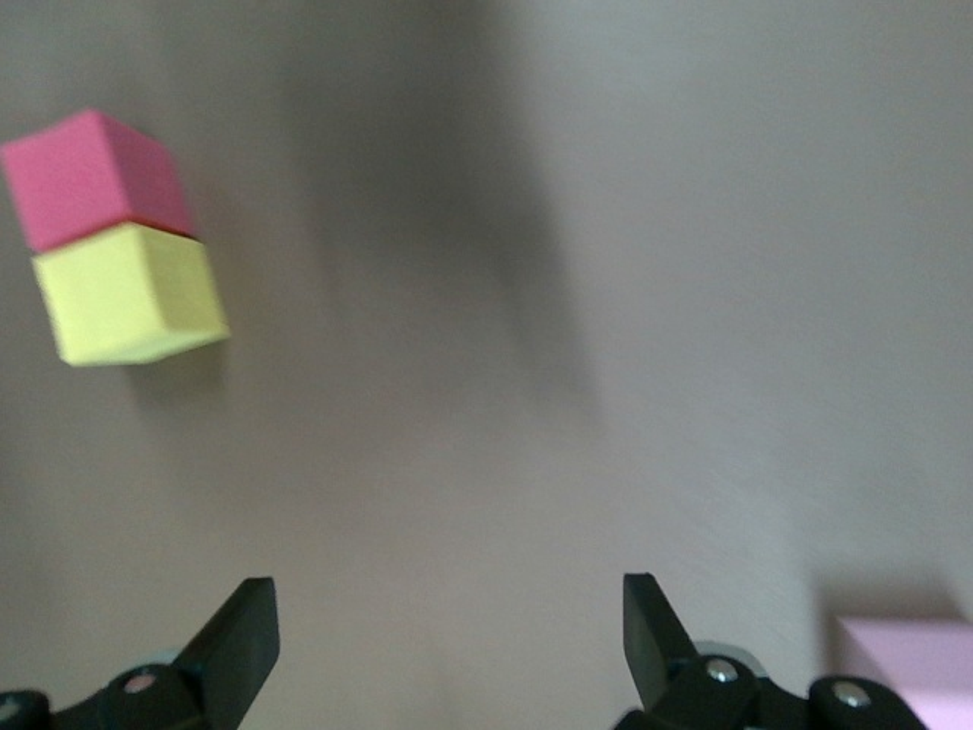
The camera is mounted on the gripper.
In the image, the sideways direction away from the pale pink block at (920, 657) for the gripper is left.
Direction to move the gripper sideways, away from the yellow block at (129, 292): right.
The vertical direction in the picture that takes the pale pink block at (920, 657) to the yellow block at (129, 292) is up.
